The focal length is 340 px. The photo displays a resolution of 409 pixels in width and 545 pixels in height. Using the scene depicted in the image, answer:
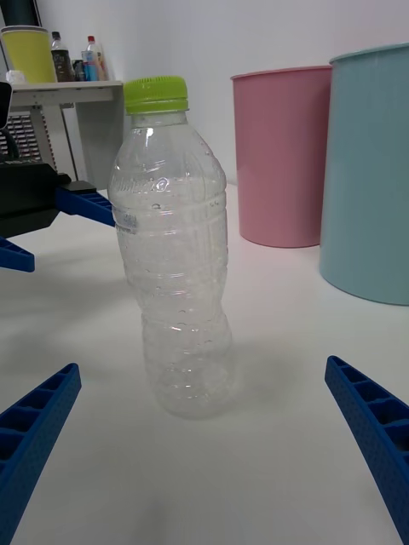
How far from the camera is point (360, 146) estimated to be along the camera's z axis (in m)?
0.292

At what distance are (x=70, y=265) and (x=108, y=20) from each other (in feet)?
4.680

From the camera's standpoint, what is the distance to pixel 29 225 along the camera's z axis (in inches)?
13.34

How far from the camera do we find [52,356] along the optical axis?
11.62 inches

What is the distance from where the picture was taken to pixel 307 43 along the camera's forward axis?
1.871 feet

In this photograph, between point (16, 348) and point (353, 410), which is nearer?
point (353, 410)

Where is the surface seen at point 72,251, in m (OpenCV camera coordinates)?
(-0.201, -0.036, 0.522)

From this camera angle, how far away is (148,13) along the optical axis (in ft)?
3.477

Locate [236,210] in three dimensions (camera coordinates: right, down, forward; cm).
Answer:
(6.9, -12.6, 65.6)

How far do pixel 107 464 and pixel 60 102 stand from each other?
1.598 metres

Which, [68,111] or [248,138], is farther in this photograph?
[68,111]

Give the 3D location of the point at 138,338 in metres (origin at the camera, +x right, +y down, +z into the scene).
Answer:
(-0.058, 0.059, 0.311)

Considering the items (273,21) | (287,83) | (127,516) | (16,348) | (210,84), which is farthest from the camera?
(210,84)

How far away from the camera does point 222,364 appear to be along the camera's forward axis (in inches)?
9.05

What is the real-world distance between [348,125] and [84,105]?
2.339 m

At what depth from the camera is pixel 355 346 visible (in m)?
0.280

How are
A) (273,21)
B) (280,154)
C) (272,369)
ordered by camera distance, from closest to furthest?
(272,369) → (280,154) → (273,21)

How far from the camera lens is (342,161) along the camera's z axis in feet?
1.032

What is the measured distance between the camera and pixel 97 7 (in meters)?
1.480

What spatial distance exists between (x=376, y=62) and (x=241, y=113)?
19.8 centimetres

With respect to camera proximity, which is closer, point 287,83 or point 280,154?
point 287,83

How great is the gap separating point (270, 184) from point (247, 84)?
0.123 metres

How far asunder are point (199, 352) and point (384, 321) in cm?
19.8
